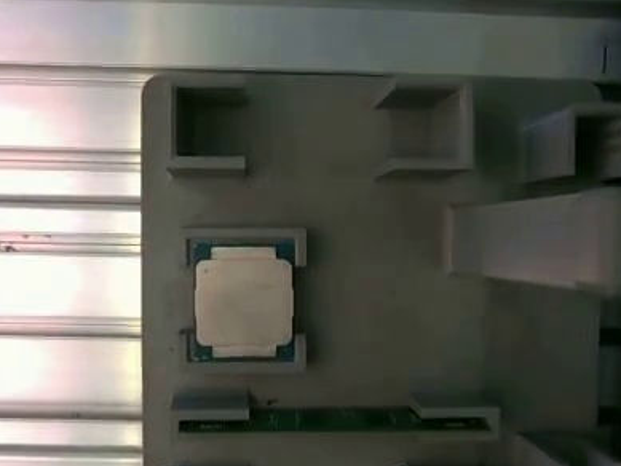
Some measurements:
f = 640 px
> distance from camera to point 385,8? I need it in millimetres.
approx. 307 mm
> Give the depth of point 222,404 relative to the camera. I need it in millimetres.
approx. 275 mm
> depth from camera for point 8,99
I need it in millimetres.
approx. 285 mm
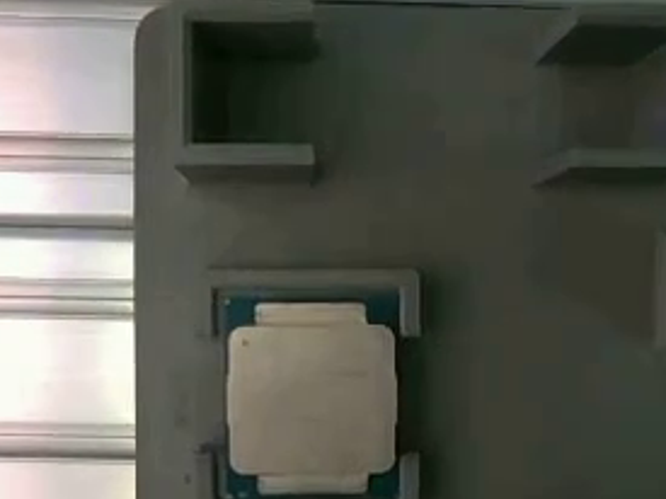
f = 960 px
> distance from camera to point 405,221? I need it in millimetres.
approx. 259 mm
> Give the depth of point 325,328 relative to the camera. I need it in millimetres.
approx. 244 mm
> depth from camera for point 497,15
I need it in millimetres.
approx. 261 mm
